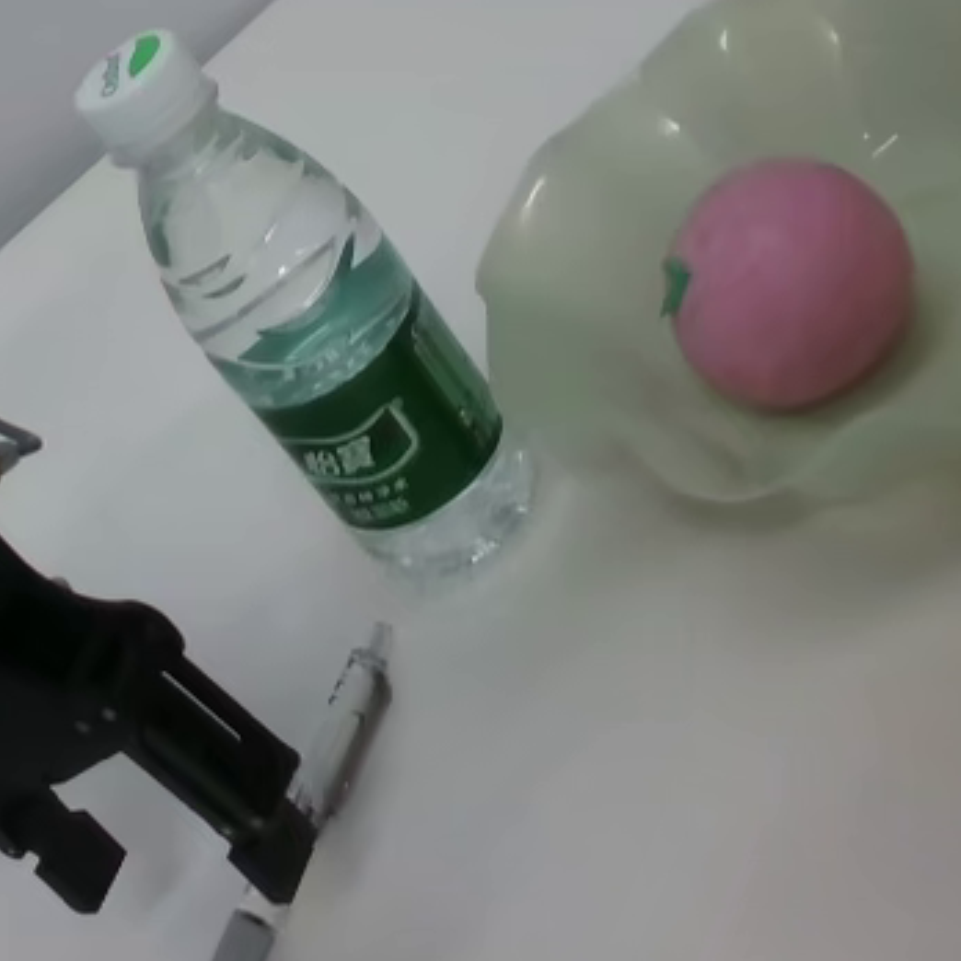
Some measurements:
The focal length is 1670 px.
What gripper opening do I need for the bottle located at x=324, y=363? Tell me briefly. Around 5.8cm across.
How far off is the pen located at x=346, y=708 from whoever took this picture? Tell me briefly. 46.5cm or so.
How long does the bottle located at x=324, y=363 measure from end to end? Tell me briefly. Roughly 17.9cm at its longest.
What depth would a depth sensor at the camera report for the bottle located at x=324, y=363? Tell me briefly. The depth is 44.2cm.
